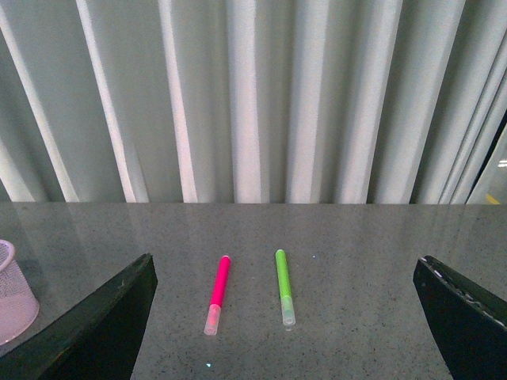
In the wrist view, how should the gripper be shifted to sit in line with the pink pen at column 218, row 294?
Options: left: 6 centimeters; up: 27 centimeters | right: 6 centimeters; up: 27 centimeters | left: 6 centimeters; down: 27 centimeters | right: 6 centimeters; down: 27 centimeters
left: 6 centimeters; down: 27 centimeters
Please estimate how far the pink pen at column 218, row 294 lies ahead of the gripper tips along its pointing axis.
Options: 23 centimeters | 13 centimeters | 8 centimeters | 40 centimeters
23 centimeters
